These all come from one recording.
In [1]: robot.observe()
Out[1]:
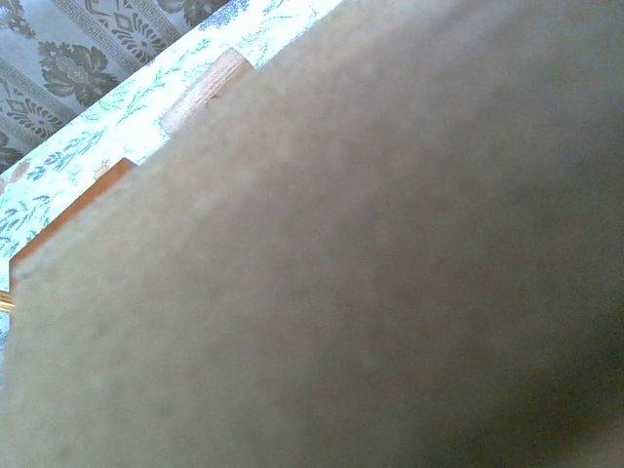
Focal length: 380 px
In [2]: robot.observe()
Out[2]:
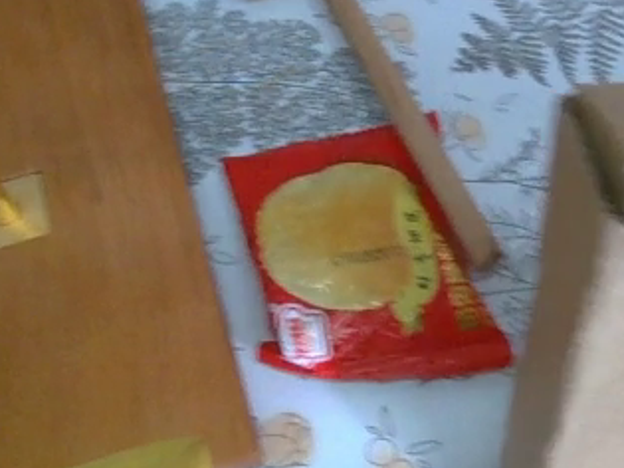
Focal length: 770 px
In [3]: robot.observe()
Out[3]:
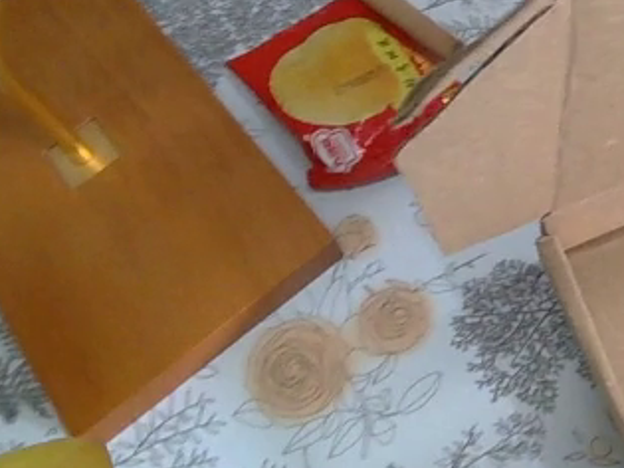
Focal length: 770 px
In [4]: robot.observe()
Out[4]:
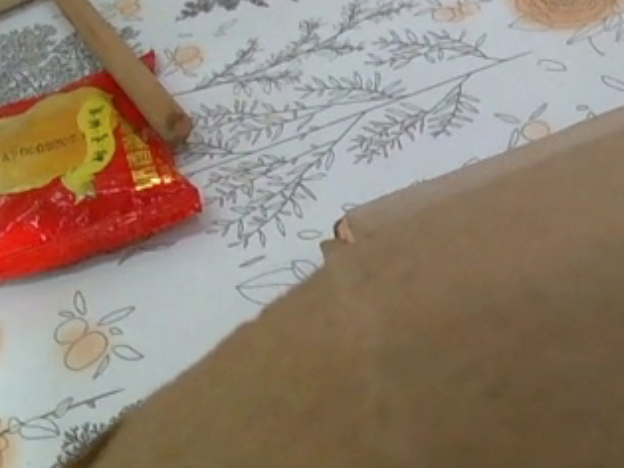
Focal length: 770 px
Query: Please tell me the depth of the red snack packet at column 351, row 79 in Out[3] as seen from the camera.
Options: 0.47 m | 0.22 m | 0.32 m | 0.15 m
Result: 0.32 m
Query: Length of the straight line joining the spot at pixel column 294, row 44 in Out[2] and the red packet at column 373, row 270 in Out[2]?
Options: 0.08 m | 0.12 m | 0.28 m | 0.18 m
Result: 0.12 m
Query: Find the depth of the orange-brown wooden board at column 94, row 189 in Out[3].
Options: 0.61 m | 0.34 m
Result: 0.34 m
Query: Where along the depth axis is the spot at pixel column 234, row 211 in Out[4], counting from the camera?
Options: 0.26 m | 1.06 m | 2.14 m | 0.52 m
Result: 0.26 m
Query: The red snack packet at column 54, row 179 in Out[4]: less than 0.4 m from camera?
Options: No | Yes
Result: Yes
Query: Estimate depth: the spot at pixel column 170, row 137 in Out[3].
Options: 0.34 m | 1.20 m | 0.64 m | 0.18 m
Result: 0.34 m
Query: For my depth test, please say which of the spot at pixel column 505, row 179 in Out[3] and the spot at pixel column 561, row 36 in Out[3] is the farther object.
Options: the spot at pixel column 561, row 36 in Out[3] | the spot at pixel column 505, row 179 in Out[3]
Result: the spot at pixel column 505, row 179 in Out[3]
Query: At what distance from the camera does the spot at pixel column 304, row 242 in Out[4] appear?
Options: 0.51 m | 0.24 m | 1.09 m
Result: 0.24 m
